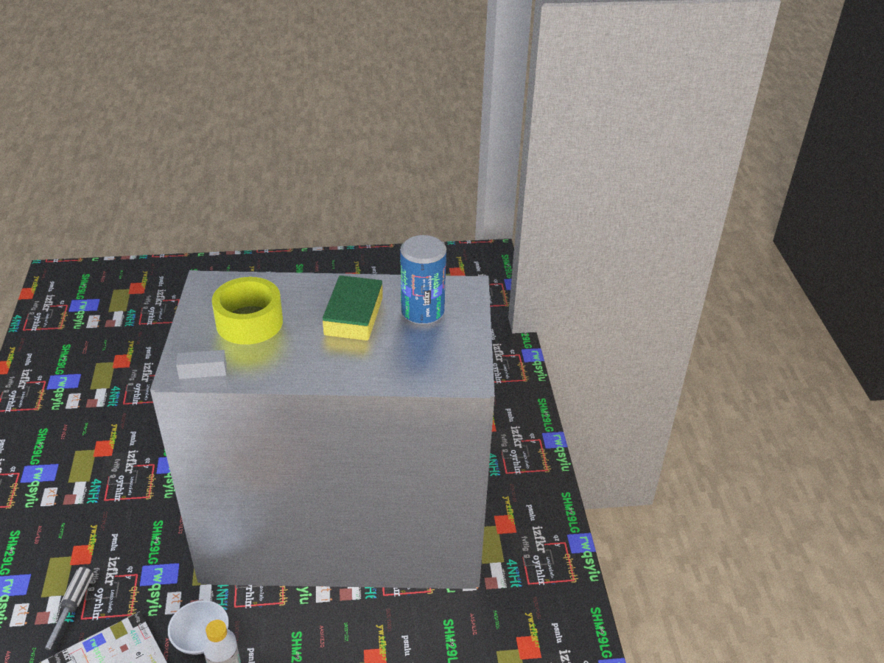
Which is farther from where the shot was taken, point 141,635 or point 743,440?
point 743,440

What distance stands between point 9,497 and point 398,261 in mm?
997

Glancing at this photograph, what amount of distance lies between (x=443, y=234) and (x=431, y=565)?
2.051 meters

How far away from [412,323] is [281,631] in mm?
555

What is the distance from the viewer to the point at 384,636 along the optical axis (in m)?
1.576

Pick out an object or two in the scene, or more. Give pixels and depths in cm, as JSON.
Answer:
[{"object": "bowl", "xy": [194, 625], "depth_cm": 157.9}, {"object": "can", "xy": [423, 279], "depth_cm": 140.1}]

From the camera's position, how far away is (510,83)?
2252mm

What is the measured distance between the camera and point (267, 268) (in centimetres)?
229.9

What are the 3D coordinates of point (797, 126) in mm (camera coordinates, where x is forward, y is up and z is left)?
(4170, 877, -1519)

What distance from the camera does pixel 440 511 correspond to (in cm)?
151.1

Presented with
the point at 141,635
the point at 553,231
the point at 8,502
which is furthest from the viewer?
the point at 553,231

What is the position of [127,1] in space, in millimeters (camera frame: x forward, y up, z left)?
(5010, 1697, 1614)

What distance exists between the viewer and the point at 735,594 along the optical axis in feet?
7.869

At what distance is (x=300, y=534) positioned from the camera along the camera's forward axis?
61.04 inches

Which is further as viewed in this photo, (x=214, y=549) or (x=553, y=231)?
(x=553, y=231)

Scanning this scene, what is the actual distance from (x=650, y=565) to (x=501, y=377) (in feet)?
2.507

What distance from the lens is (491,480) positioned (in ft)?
5.989

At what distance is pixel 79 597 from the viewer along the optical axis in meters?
1.598
